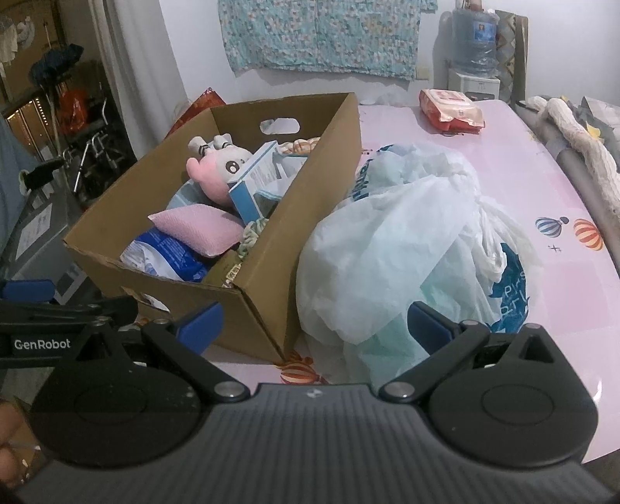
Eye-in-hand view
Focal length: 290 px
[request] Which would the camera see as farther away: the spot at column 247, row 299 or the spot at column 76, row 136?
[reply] It would be the spot at column 76, row 136.
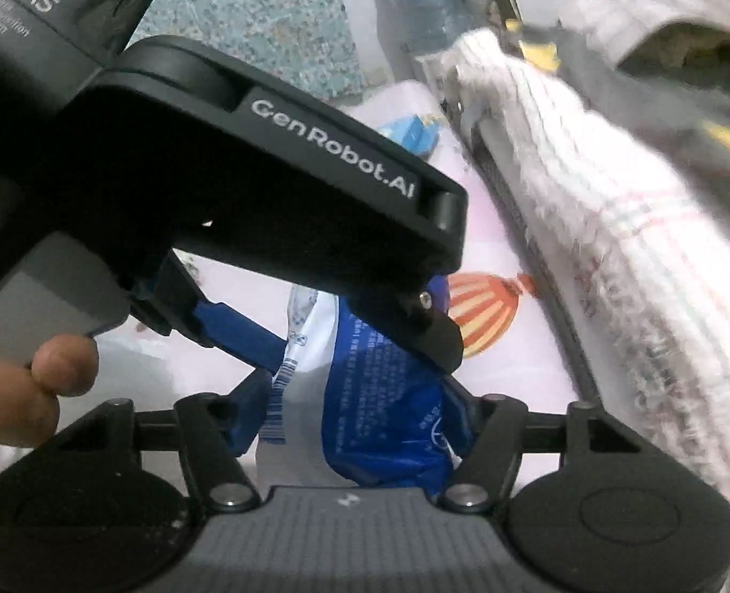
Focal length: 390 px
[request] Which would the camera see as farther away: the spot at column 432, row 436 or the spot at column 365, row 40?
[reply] It would be the spot at column 365, row 40.
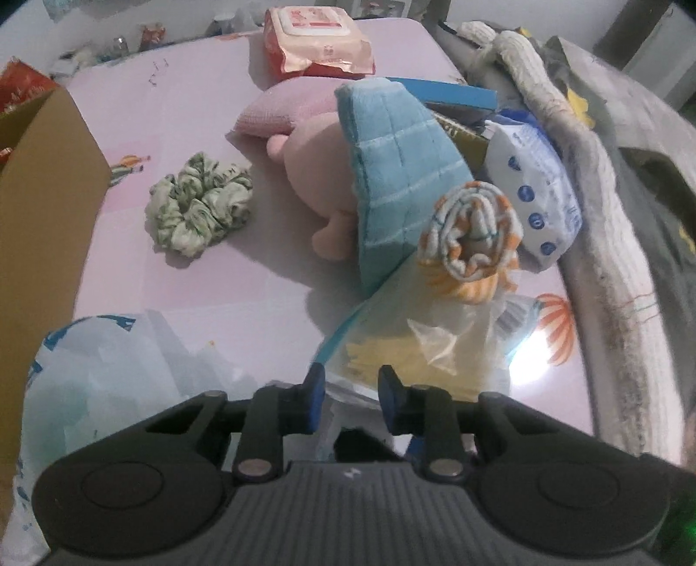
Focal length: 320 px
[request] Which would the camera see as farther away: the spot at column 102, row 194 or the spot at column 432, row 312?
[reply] It would be the spot at column 102, row 194.
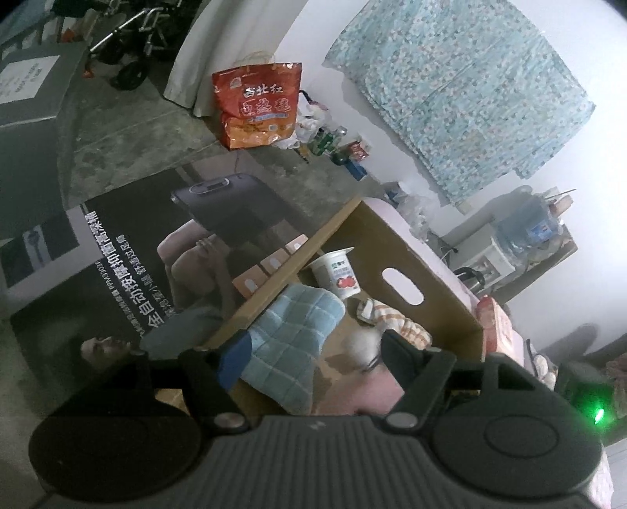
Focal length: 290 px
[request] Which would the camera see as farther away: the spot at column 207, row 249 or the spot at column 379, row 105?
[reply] It would be the spot at column 379, row 105.
